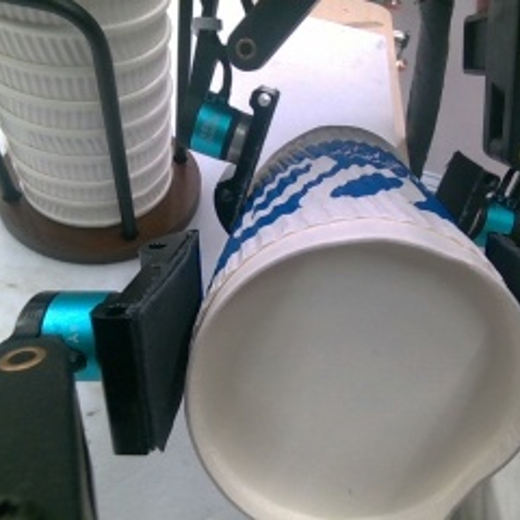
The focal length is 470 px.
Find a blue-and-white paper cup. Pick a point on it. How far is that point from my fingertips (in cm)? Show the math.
Where the fingertips would meet: at (339, 290), depth ≈ 11.4 cm
Blue-and-white paper cup: at (365, 371), depth ≈ 7.9 cm
Forward = object depth − fingertip depth = 7.9 − 11.4 = -3.5 cm
Right of the fingertips ≈ 0.2 cm
Down from the fingertips ≈ 1.2 cm
Total distance = √(forward² + right² + down²) = √((-3.5)² + 0.2² + 1.2²) = 3.7 cm
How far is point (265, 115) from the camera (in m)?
0.125
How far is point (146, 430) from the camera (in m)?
0.076
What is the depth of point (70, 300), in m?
0.083
